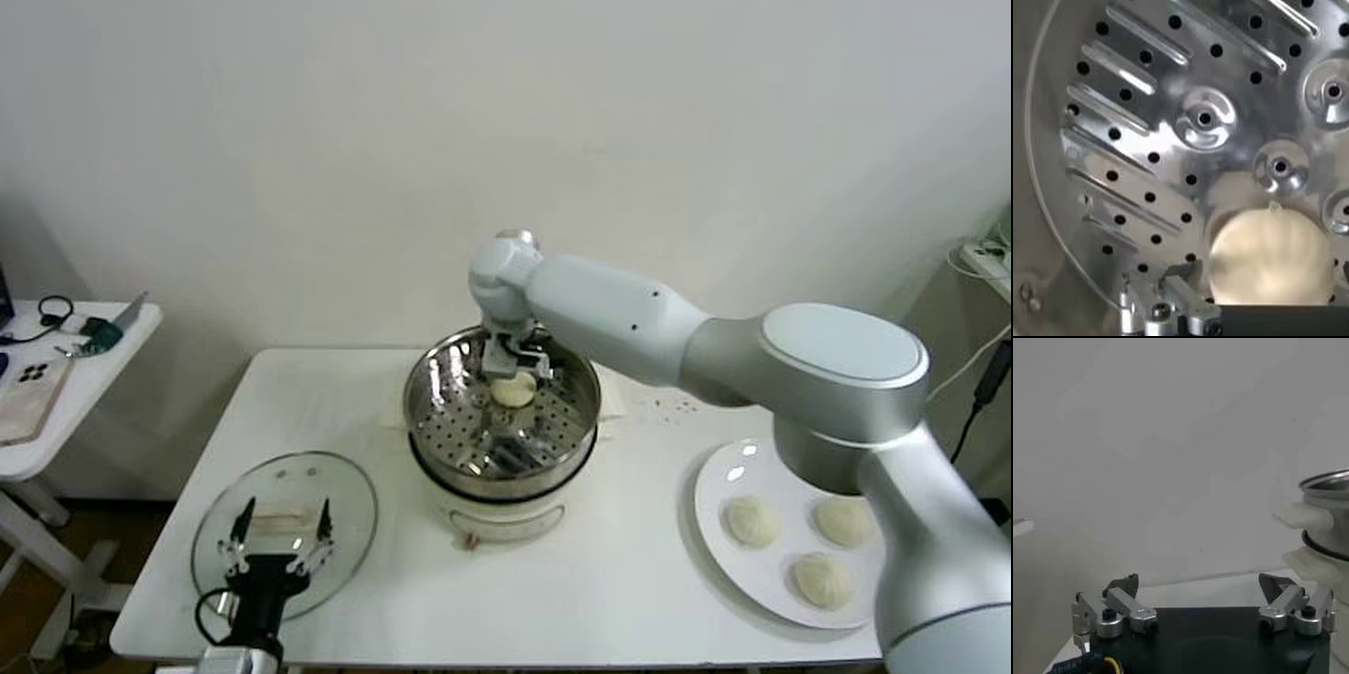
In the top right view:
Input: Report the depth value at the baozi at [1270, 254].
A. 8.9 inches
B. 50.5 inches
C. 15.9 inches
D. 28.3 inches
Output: A
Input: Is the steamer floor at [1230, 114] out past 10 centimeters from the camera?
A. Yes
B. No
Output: A
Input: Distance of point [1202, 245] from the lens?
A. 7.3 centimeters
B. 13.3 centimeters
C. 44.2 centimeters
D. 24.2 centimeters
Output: D
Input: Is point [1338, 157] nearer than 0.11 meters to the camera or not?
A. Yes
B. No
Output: B
